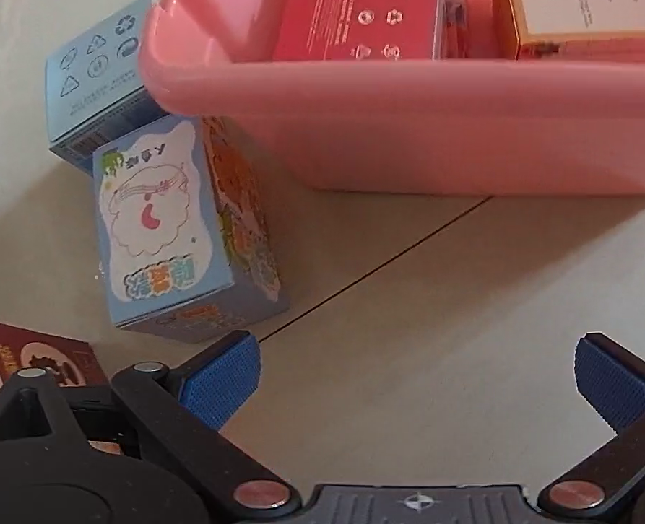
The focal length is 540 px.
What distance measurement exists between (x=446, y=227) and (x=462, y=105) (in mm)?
154

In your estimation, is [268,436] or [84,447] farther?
[268,436]

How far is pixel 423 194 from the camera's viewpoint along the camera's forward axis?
31.0cm

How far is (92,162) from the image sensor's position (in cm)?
30.4

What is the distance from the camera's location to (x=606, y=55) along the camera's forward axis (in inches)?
8.90

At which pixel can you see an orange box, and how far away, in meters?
(591,0), 0.220 meters

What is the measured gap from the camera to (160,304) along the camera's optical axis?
0.249 meters

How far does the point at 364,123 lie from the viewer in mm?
213

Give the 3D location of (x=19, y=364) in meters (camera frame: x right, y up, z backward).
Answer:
(-0.168, -0.059, -0.257)

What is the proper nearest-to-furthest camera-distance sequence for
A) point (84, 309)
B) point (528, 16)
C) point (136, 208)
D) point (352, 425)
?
point (528, 16) < point (136, 208) < point (352, 425) < point (84, 309)

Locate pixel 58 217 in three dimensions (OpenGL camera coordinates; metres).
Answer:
(-0.206, 0.029, -0.380)

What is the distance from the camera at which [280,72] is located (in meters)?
0.163

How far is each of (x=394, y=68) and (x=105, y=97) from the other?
18.6 cm

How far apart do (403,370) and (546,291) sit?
91mm

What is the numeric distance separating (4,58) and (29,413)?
50.8cm

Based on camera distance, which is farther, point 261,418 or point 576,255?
point 261,418

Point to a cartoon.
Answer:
(172, 234)

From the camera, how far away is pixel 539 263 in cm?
28.4

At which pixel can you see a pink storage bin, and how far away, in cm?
(497, 133), 20.4 cm

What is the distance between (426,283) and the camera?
0.299 meters
